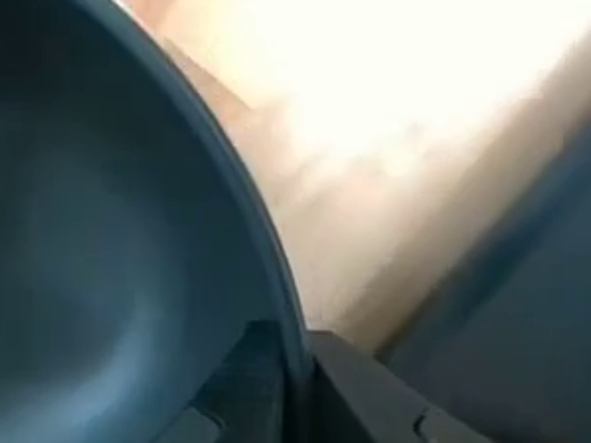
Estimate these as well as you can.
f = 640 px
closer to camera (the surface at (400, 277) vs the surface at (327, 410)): the surface at (327, 410)
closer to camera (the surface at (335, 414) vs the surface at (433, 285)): the surface at (335, 414)
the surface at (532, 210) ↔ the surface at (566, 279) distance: 2.4 cm
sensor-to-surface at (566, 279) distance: 18.5 cm
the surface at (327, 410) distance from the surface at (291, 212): 9.7 cm
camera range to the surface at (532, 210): 17.6 cm
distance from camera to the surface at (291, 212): 17.5 cm
